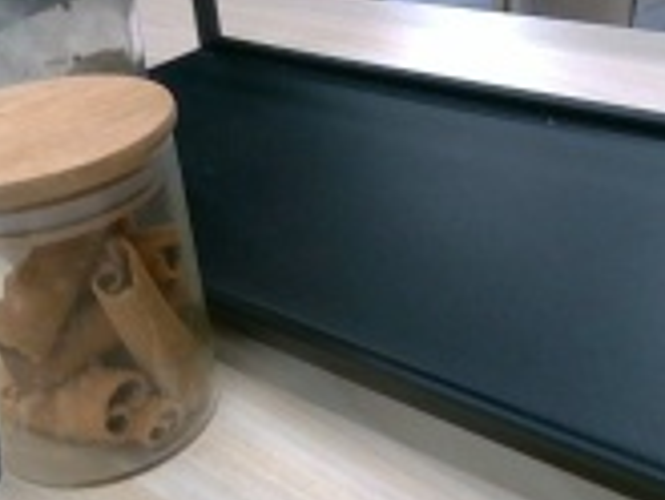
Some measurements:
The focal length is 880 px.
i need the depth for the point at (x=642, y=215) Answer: In this image, the depth of the point at (x=642, y=215) is roughly 14.6 in.
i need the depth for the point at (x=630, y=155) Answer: In this image, the depth of the point at (x=630, y=155) is roughly 16.6 in.
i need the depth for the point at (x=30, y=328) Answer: In this image, the depth of the point at (x=30, y=328) is roughly 9.5 in.
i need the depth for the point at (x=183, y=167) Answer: In this image, the depth of the point at (x=183, y=167) is roughly 17.7 in.
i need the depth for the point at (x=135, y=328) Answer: In this image, the depth of the point at (x=135, y=328) is roughly 10.0 in.
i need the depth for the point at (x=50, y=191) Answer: In this image, the depth of the point at (x=50, y=191) is roughly 8.9 in.
